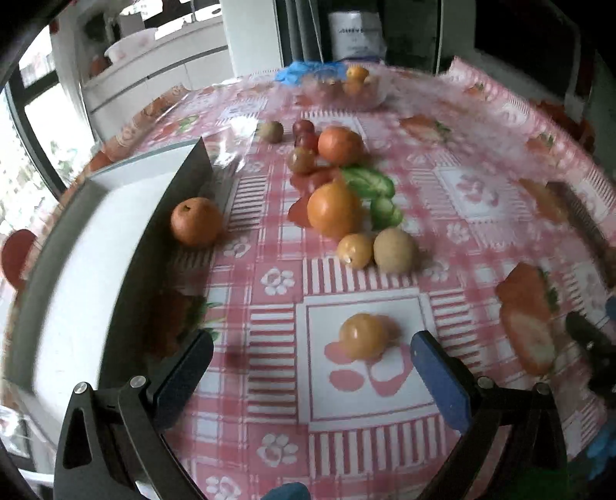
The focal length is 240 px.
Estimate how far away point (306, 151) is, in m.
0.18
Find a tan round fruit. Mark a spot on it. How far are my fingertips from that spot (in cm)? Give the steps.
Where the fingertips would meet: pixel (310, 325), depth ~ 13.1 cm
Tan round fruit: pixel (394, 245), depth ~ 12.1 cm
Forward = object depth - fingertip depth = 12.1 - 13.1 = -1.0 cm
Right of the fingertips ~ 4.5 cm
Down from the fingertips ~ -4.4 cm
Straight-line distance = sqrt(forward**2 + right**2 + down**2) = sqrt((-1.0)**2 + 4.5**2 + (-4.4)**2) = 6.4 cm
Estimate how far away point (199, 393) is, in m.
0.10
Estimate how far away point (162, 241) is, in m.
0.15
